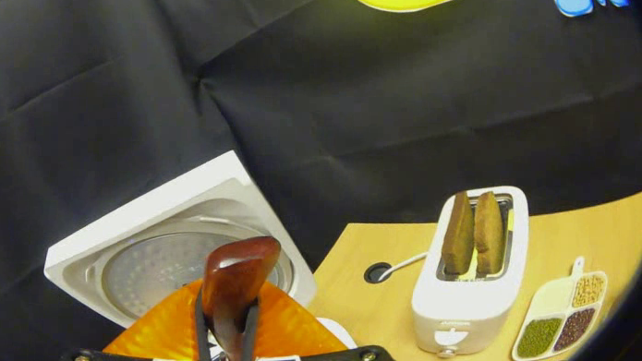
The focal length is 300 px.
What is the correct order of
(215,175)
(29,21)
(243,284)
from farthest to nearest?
1. (29,21)
2. (215,175)
3. (243,284)

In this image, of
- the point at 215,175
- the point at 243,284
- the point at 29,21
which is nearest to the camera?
the point at 243,284

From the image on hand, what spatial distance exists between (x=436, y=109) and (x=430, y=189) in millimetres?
206

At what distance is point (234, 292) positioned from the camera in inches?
3.87

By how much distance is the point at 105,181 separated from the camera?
0.67 metres

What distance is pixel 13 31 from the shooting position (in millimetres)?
383

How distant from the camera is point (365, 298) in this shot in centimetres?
51.9

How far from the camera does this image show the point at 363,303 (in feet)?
1.67

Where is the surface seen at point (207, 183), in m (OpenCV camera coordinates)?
(-0.091, 0.003, 0.229)

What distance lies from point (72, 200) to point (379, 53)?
2.822 feet

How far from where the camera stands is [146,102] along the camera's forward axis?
2.107 feet

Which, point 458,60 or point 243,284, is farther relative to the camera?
point 458,60

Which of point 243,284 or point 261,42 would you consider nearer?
point 243,284

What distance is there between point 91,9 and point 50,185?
59.4 cm

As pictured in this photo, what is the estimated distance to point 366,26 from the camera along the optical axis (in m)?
0.51

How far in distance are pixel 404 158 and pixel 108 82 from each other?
78.1cm

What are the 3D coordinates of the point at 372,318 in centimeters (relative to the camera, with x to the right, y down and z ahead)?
(11.0, 26.7, 47.1)

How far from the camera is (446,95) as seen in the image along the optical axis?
0.53m

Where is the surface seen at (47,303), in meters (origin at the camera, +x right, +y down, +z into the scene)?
(-0.752, 0.466, 0.540)

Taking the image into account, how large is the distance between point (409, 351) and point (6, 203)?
97.4cm

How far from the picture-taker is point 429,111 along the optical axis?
0.56 m

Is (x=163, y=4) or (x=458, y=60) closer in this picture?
(x=458, y=60)

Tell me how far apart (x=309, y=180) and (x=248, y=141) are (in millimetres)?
196
